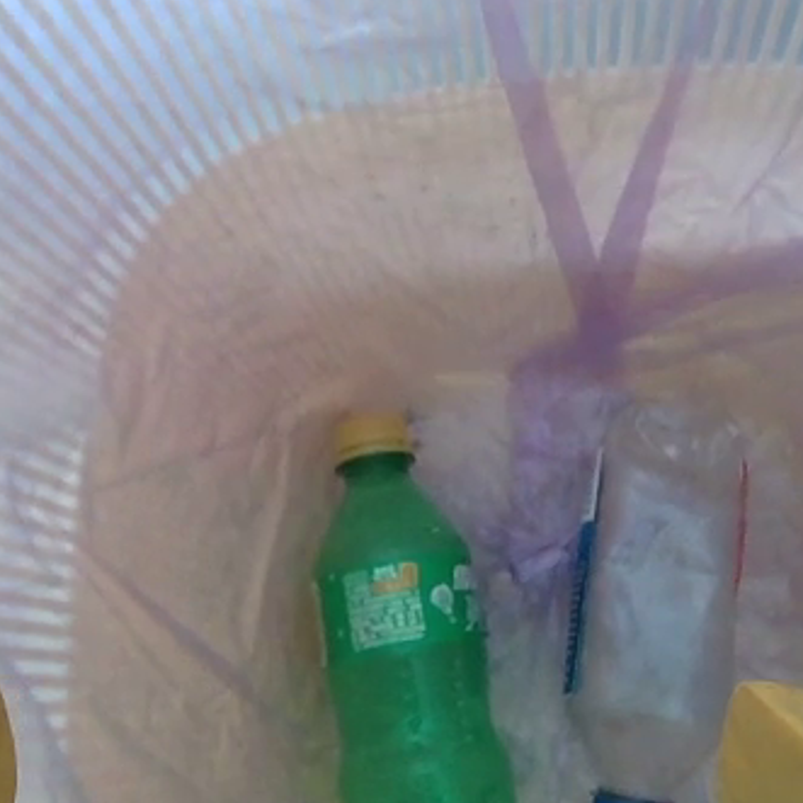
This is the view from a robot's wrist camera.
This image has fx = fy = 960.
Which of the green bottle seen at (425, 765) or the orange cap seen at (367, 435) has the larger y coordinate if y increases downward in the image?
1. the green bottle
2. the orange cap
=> 1
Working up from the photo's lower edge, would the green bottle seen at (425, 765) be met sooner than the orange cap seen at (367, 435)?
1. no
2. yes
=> 2
